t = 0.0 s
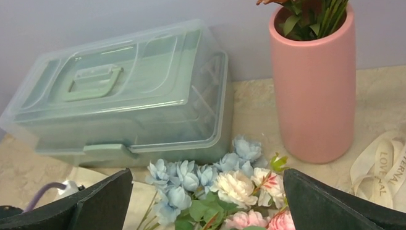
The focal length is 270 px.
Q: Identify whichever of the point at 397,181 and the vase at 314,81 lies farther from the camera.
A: The point at 397,181
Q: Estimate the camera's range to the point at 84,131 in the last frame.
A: About 19.3 inches
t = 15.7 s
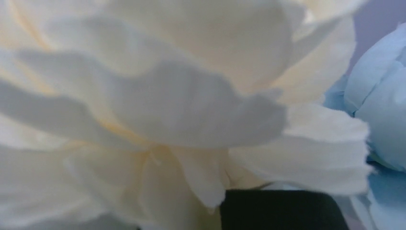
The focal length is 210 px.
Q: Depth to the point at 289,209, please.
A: About 1.2 inches
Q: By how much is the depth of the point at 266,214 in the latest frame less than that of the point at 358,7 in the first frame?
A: 15.8 inches
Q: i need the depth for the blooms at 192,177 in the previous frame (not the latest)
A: About 18.9 inches
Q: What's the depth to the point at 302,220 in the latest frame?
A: About 1.2 inches
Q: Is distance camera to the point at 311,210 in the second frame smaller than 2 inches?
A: Yep
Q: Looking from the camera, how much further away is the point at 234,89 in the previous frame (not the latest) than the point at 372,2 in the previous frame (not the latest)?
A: About 7.6 inches
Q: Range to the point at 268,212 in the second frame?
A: About 1.2 inches
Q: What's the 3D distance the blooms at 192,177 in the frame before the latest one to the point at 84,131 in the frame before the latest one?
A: About 8.3 inches
